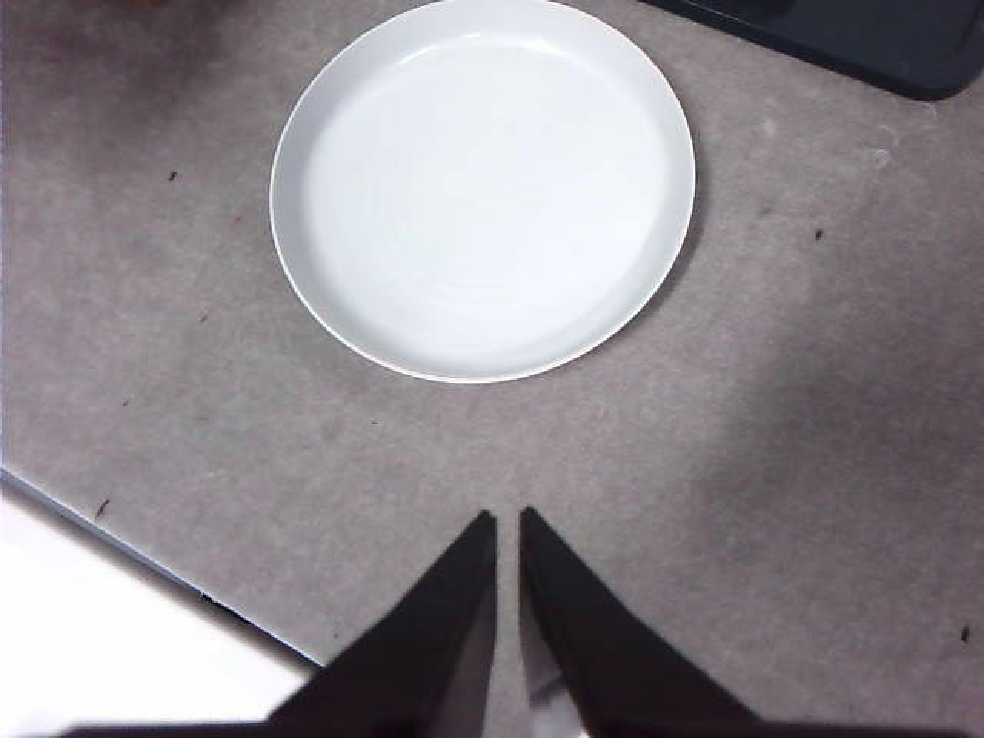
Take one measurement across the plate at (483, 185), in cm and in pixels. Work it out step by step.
Physical size ≈ 18.7 cm
Opposite edges: (269, 192), (695, 192)
Size in the image = 695 - 269 = 426 px
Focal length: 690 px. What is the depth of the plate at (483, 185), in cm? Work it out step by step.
Distance = focal length * physical size / size in the image = 690 * 18.7 / 426 = 30.3 cm
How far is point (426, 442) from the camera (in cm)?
29.5
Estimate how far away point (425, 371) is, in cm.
28.8
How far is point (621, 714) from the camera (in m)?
0.066
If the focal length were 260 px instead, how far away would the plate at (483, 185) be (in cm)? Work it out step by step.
Distance = focal length * physical size / size in the image = 260 * 18.7 / 426 = 11.4 cm
